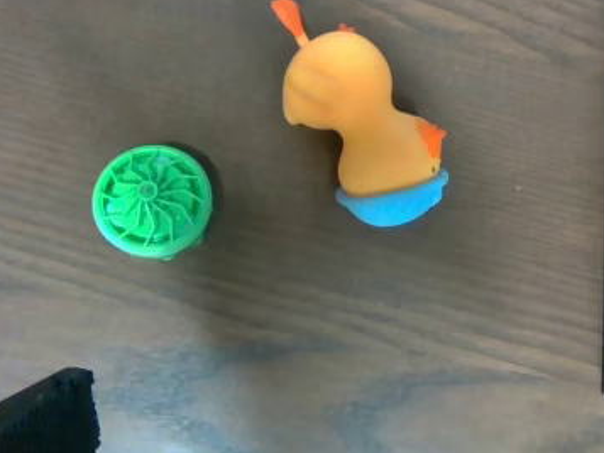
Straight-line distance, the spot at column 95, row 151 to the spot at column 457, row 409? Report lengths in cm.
22.0 centimetres
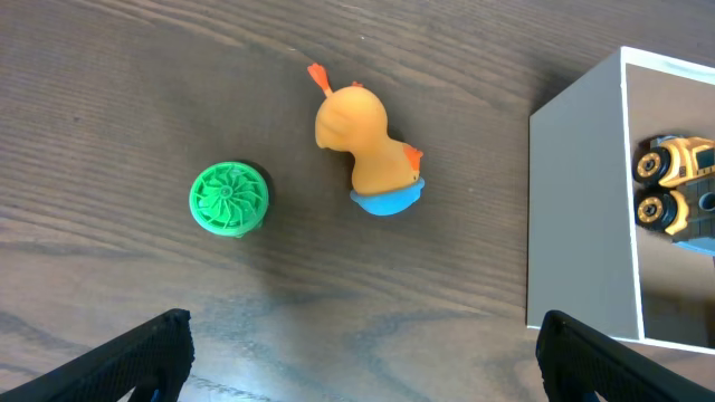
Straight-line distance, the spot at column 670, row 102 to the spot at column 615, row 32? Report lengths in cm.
15.4 centimetres
